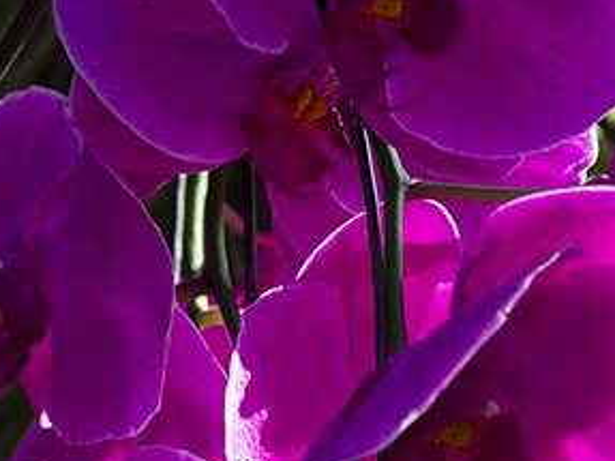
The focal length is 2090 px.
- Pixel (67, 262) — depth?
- I'd say 42.5 cm.
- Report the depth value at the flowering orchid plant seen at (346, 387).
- It's roughly 39.0 cm from the lens.
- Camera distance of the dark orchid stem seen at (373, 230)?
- The camera is 37.5 cm from the dark orchid stem seen at (373, 230).
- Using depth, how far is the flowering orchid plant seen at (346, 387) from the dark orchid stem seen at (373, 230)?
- ~3.3 cm
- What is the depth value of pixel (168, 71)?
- About 40.2 cm.
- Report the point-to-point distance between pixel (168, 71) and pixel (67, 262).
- They're about 4.8 cm apart.
